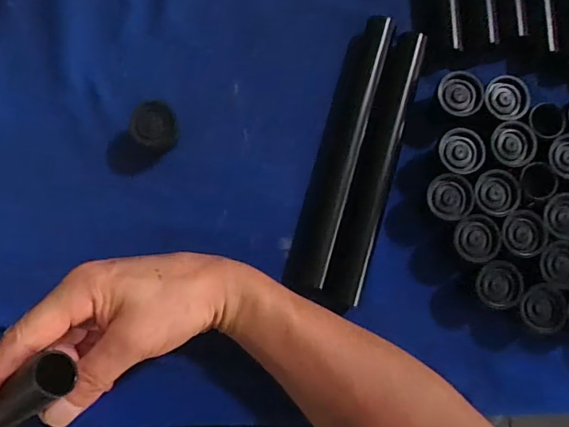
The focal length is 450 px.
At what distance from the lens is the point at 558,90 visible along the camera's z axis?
1.184 feet

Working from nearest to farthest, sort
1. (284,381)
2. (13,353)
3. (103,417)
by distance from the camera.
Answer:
(13,353), (284,381), (103,417)

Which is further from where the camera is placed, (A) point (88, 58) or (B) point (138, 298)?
(A) point (88, 58)

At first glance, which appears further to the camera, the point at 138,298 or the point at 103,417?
the point at 103,417

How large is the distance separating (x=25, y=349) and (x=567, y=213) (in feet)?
1.196

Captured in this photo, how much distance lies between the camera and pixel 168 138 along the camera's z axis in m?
0.349

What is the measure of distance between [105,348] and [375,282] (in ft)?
0.751

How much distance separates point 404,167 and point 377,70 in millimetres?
80

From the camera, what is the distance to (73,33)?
36.8 cm

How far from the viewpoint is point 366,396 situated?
0.952 feet

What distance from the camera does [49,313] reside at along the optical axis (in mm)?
247

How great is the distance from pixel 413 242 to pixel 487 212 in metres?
0.059

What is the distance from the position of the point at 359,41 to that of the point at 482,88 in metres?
0.103

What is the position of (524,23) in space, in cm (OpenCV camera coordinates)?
(19.2, -15.3, 36.7)

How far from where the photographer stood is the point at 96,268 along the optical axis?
0.262m

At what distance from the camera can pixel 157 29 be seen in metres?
0.378

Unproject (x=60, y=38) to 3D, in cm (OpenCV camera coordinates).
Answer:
(-18.2, -14.2, 36.7)

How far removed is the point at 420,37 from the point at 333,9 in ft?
0.258

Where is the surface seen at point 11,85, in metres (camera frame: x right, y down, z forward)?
(-0.219, -0.103, 0.362)

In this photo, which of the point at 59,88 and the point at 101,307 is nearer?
the point at 101,307

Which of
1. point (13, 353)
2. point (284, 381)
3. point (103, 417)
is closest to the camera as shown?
point (13, 353)

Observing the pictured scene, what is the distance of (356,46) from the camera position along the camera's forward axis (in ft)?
1.221

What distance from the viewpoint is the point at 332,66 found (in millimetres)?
376
